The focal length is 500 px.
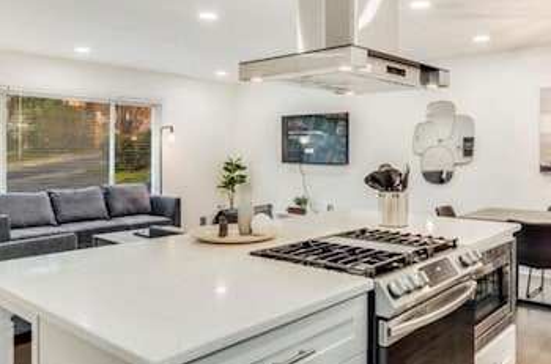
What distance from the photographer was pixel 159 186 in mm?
7338

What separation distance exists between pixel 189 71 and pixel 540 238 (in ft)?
16.4

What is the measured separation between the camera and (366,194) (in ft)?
21.6

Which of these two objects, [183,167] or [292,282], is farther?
[183,167]

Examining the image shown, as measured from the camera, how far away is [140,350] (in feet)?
3.75

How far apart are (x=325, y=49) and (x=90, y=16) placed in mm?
2989

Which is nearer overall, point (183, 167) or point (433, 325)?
point (433, 325)

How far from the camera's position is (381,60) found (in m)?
2.02

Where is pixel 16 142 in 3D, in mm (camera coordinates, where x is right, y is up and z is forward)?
(-2996, 471, 5947)

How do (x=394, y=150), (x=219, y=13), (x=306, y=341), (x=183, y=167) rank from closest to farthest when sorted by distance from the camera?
(x=306, y=341), (x=219, y=13), (x=394, y=150), (x=183, y=167)

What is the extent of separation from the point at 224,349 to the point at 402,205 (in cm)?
184

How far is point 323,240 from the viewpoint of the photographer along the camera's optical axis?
244cm

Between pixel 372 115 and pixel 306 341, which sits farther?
pixel 372 115

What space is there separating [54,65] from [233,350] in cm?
576

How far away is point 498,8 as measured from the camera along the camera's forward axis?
147 inches

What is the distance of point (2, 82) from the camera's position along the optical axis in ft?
18.6

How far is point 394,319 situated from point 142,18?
3.49 m

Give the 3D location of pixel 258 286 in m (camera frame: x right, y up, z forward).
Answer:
(-0.05, -0.34, 1.67)

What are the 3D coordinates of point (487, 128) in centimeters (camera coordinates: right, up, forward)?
(238, 61, 546)

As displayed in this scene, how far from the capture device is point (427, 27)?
14.3 feet

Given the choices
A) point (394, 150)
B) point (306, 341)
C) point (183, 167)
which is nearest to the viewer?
point (306, 341)

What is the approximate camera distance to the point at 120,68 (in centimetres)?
672

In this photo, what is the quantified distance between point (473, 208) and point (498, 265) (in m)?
3.25
